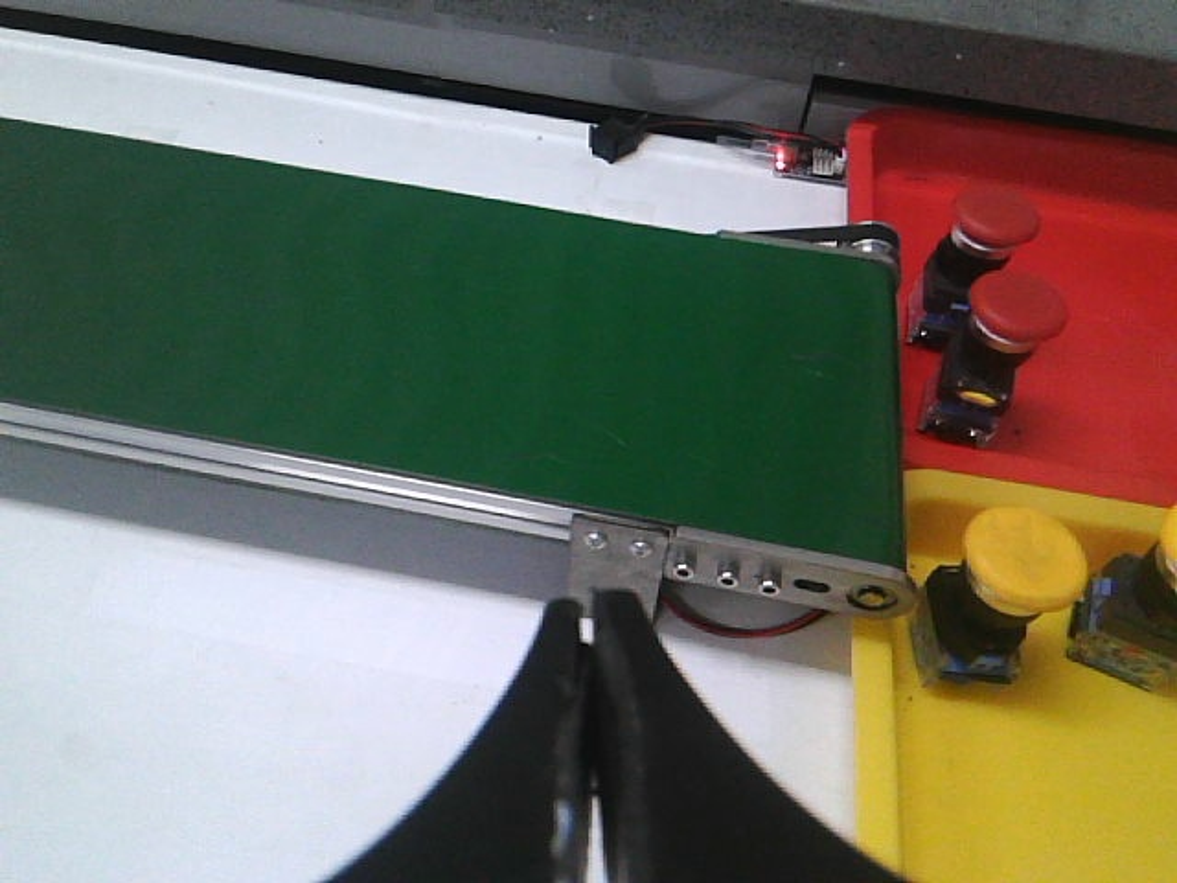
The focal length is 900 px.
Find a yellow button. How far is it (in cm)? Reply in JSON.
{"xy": [1027, 561], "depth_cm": 28.7}
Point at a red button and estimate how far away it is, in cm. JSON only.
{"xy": [995, 216], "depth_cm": 39.4}
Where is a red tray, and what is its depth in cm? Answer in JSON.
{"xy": [1089, 427], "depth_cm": 42.1}
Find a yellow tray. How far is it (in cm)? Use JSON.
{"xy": [1039, 780], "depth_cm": 31.7}
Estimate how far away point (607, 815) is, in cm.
9.1
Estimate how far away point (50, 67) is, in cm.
56.4
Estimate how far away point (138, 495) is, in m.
0.38
